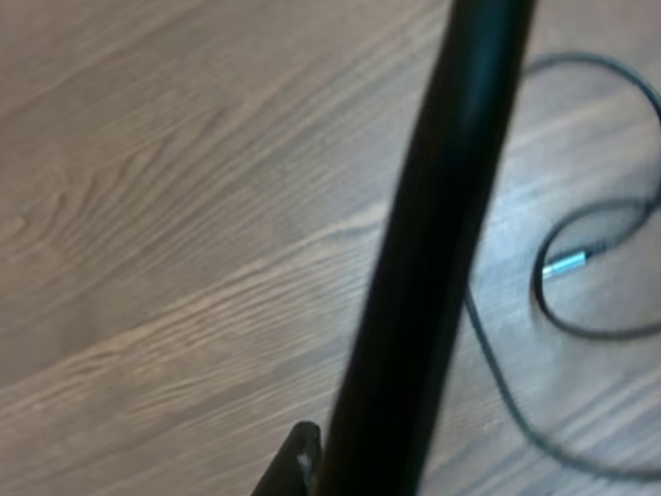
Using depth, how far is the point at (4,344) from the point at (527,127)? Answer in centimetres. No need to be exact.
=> 41 cm.
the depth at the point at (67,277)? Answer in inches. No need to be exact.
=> 17 in.
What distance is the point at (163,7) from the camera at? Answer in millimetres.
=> 446 mm.
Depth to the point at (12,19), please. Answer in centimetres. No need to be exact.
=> 48 cm.
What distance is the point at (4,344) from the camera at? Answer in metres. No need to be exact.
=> 0.43 m.
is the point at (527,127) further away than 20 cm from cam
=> Yes.
